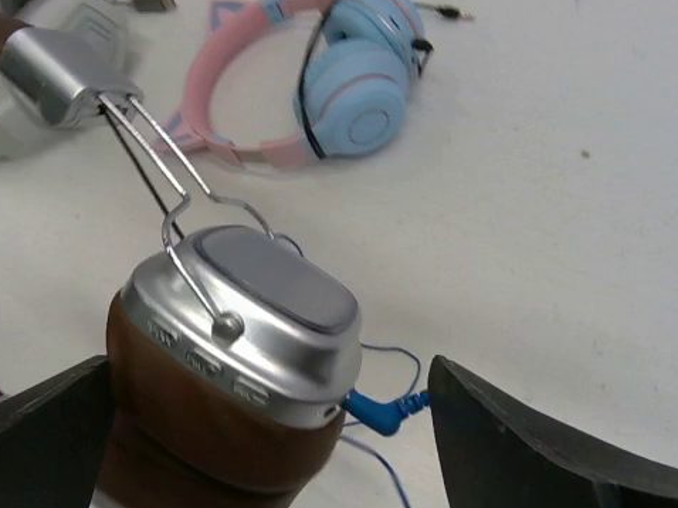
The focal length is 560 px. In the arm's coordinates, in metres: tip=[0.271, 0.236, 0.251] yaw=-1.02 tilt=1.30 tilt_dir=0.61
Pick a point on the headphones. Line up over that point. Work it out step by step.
Headphones: pixel (355, 85)
Going straight down, the gripper lands at: (273, 372)
Offset right in the image ≈ 0.015 m
Offset up in the image ≈ 0.259 m
Image right, in the arm's axes = (cos(yaw), sin(yaw)) = (cos(-1.02), sin(-1.02)) = (0.523, -0.852)
Image up, in the arm's axes = (-sin(yaw), cos(yaw)) = (0.852, 0.523)
Move = offset right × image right + offset up × image up = 0.015 × (0.523, -0.852) + 0.259 × (0.852, 0.523) = (0.229, 0.123) m
Target = tip + move = (0.271, 0.236) + (0.229, 0.123) = (0.500, 0.359) m
Distance to move = √(0.229² + 0.123²) = 0.260 m
Lined up before the move (within 0.02 m)? 0.260 ≥ 0.02, so no
